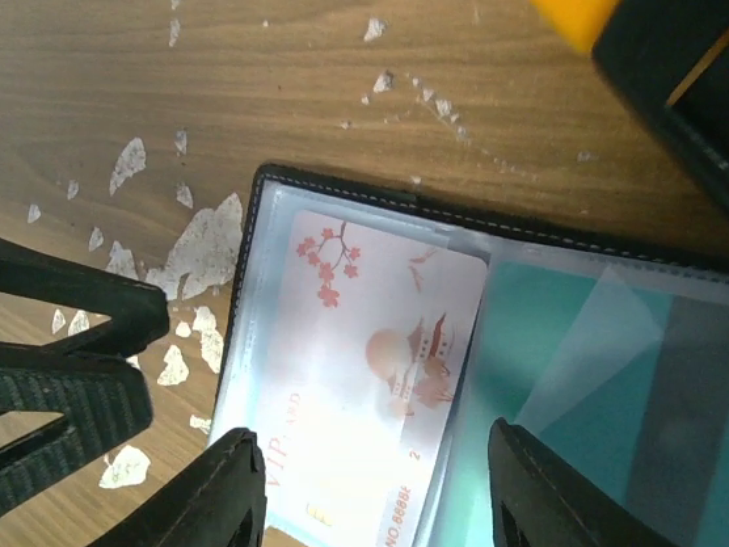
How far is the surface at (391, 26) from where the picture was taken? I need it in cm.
13.6 centimeters.

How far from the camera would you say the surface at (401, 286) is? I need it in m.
0.123 meters.

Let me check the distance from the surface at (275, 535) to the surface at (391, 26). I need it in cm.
15.5 centimeters.

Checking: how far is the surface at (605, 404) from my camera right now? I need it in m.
0.097 meters.

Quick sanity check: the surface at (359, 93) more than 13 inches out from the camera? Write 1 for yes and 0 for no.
0

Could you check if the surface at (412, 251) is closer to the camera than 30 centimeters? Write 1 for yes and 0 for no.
1

